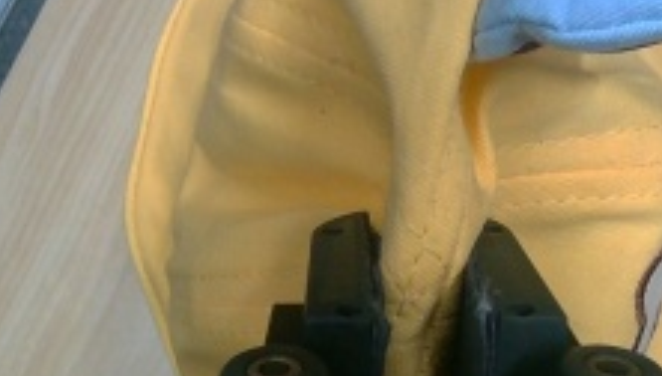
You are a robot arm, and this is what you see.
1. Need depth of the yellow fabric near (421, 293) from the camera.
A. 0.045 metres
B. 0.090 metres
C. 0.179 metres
B.
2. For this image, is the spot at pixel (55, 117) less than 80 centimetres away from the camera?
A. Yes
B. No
A.
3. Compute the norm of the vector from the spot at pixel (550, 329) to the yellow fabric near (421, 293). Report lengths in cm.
1.9 centimetres
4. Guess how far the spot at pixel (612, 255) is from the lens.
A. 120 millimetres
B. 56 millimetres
A.
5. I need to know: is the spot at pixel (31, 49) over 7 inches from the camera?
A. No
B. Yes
B.
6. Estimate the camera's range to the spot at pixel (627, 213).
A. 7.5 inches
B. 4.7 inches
B.
